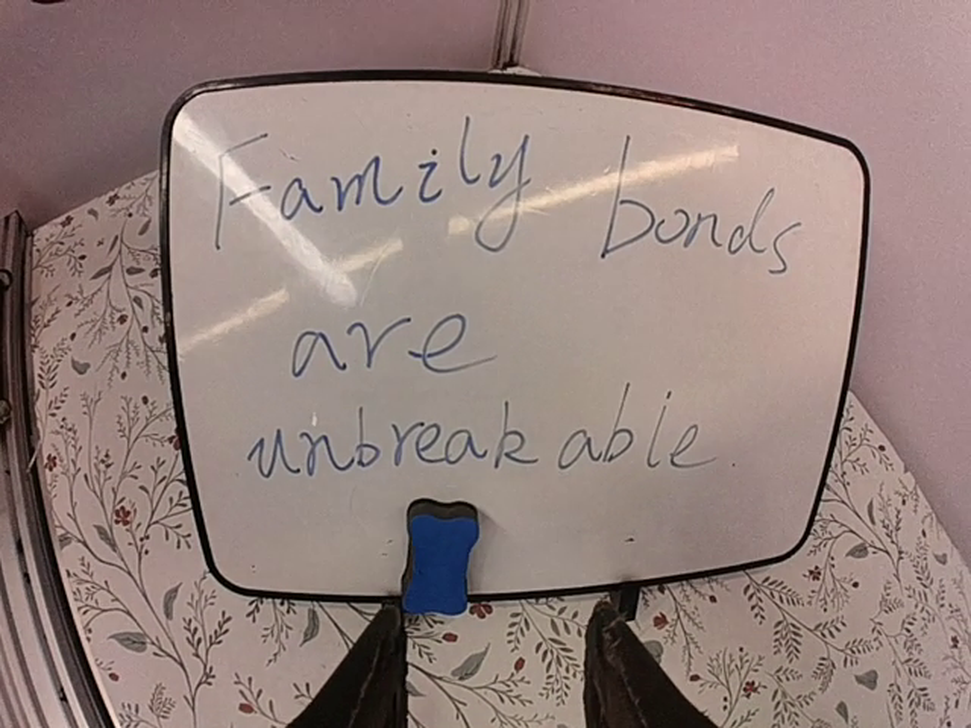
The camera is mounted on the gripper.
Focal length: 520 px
(1) Is the blue eraser placed to the left of the hand? Answer in JSON.
Solution: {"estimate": true}
(2) Could you work out how the blue eraser at 443,530 must move to reach the whiteboard at 554,304, in terms of the camera's left/right, up/down and forward/back? Report lengths in inches. Use signs: + is right and up and forward. Answer in JSON.
Solution: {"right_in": 2.2, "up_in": 4.6, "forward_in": -0.2}
